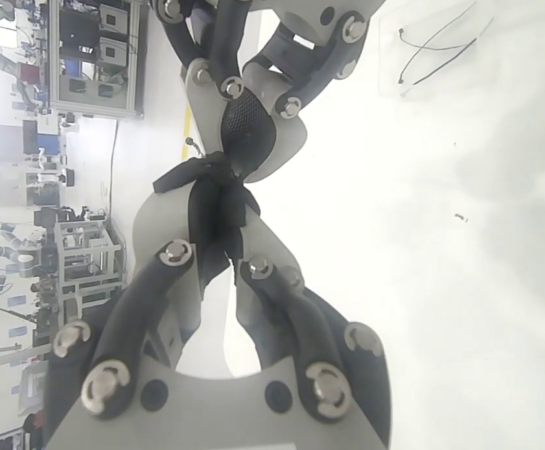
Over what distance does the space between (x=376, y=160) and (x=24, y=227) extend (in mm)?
5055

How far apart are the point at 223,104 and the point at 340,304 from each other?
40.8cm

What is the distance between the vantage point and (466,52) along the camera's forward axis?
1.065 feet

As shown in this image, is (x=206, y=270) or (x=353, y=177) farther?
(x=353, y=177)

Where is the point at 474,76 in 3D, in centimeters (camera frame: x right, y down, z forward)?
(20.0, -15.5, 32.4)

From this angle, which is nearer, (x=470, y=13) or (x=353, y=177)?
(x=470, y=13)

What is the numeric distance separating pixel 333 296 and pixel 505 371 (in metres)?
0.190

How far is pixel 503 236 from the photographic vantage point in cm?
33.0

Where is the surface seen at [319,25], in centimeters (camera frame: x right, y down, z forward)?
(1.6, -7.2, 10.1)

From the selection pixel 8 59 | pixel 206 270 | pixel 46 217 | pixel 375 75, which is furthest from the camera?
pixel 46 217

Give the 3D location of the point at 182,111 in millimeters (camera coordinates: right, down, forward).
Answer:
(-774, -968, 2257)

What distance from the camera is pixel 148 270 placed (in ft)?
0.280

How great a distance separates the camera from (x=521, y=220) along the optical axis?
31.9 cm

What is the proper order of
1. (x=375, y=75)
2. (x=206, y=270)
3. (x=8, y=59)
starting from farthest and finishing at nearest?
(x=8, y=59) → (x=375, y=75) → (x=206, y=270)

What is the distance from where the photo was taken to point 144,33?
8.777 ft

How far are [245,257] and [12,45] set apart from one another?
440.0cm

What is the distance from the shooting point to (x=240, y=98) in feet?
0.382

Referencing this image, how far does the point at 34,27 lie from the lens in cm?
245.6

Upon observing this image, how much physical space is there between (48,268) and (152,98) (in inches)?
105.28

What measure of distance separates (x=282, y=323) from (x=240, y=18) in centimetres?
9.4

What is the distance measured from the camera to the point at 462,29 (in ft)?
1.063

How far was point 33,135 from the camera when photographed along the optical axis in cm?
433.6
